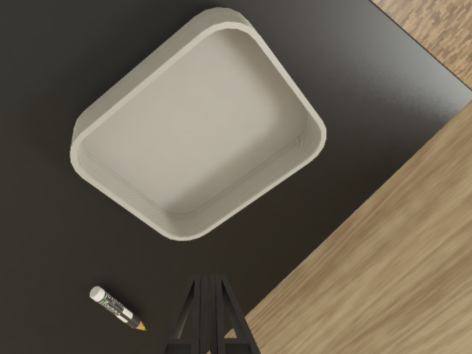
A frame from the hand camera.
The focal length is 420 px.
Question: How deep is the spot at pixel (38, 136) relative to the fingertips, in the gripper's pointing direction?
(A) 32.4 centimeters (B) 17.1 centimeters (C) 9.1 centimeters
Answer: A

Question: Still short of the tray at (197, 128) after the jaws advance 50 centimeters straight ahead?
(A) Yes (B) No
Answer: B

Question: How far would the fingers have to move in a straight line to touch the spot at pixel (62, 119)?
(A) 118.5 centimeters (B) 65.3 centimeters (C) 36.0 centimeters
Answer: C

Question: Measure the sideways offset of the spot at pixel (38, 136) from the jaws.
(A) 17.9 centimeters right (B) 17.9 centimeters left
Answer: B

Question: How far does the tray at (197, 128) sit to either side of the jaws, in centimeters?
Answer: 1.1 centimeters left

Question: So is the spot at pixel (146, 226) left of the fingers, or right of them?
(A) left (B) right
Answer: A

